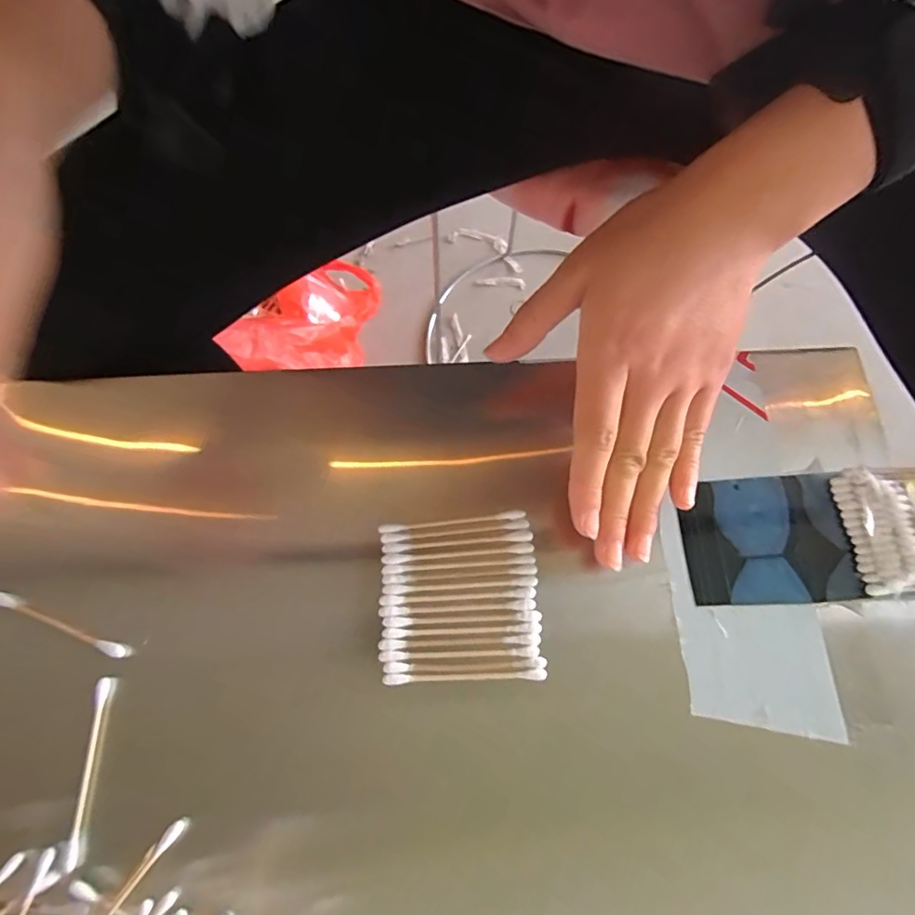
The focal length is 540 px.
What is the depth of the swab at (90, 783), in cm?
23.0
